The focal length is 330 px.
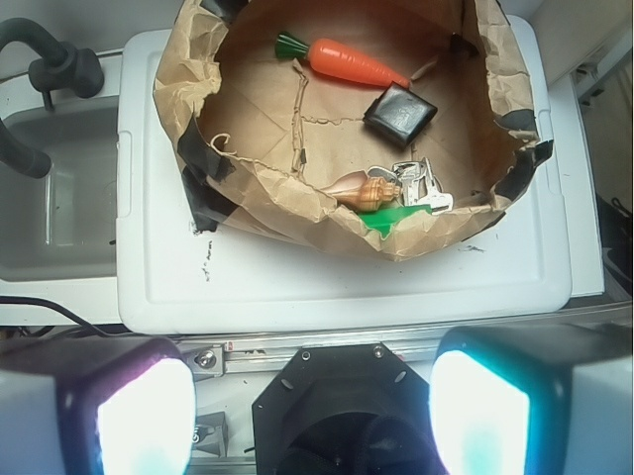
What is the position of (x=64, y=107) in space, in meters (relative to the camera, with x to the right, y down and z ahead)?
(-0.239, -0.136, 0.311)

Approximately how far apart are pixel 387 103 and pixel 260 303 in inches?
8.13

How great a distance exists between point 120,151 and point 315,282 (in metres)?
0.219

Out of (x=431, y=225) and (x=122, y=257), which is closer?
(x=431, y=225)

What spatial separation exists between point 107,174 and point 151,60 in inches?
4.69

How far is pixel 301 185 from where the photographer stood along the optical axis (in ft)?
0.581

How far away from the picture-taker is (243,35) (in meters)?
0.296

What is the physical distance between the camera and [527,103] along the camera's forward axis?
0.631ft

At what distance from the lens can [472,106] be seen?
294mm

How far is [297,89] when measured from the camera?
303mm

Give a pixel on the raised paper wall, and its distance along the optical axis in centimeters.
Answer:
[297, 202], 17.7 centimeters

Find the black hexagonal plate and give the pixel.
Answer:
(342, 415)

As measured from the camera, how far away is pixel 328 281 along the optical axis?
28.7 centimetres

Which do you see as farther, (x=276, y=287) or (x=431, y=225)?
(x=276, y=287)

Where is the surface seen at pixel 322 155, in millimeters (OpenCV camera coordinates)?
(19, -79, 298)

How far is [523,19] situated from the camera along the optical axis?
0.308 m

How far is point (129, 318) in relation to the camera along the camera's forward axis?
0.286 meters

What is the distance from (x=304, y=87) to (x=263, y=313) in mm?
211
